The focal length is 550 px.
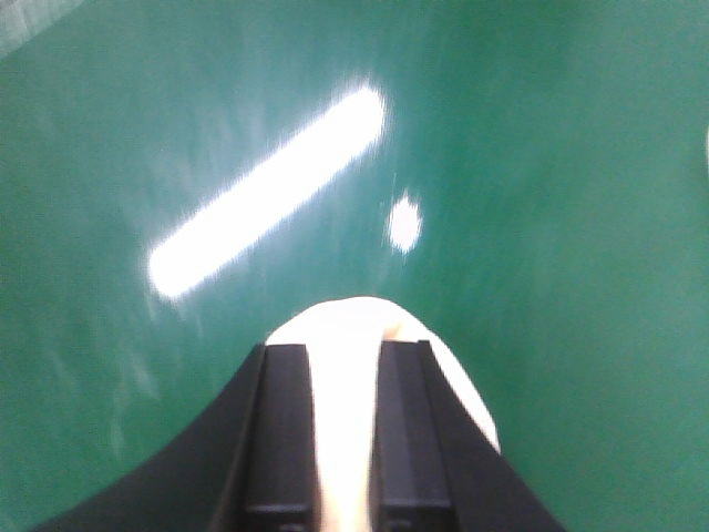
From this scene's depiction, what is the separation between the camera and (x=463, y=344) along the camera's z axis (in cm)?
20.0

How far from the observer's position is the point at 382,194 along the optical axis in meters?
0.221

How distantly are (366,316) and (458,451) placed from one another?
0.083 metres

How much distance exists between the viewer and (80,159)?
0.778 feet

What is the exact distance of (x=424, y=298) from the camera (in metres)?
0.206

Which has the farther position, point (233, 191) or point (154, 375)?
point (233, 191)

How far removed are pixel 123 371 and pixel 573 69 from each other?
21.8cm

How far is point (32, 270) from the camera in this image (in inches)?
8.72

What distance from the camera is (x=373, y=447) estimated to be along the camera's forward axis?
0.088 m

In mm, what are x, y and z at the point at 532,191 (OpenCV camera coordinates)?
(75, -21, 216)

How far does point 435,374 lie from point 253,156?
156 millimetres

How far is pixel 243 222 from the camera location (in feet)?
0.729

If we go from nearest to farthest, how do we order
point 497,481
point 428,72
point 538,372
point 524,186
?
point 497,481 → point 538,372 → point 524,186 → point 428,72

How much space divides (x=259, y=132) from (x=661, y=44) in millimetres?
174

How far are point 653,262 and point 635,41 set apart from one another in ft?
0.322

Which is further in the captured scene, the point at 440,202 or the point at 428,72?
the point at 428,72

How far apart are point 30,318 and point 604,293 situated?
8.57 inches

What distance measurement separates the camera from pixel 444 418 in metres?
0.087

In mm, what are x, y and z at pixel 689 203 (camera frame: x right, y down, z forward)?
(131, -15, 208)

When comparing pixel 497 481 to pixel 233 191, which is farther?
pixel 233 191

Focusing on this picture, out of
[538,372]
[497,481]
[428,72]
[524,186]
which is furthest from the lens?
[428,72]

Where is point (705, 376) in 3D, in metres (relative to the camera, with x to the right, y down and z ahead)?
(0.124, 0.045, 0.187)

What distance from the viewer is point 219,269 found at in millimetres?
216
